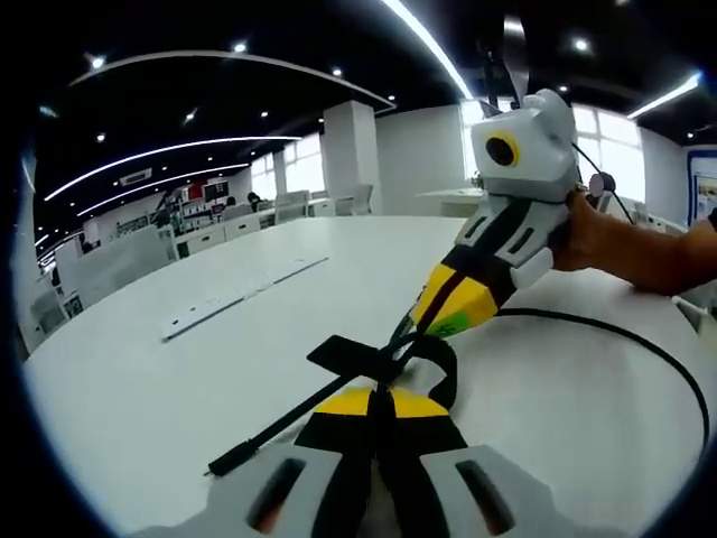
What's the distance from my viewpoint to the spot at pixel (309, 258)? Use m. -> 0.391 m
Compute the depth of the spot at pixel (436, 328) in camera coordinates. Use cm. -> 13.7 cm
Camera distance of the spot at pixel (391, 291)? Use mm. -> 246 mm
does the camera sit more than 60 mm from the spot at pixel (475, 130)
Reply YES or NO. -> YES
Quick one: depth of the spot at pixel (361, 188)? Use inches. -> 132.9 in
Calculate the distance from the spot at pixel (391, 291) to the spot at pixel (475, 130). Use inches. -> 6.8 in
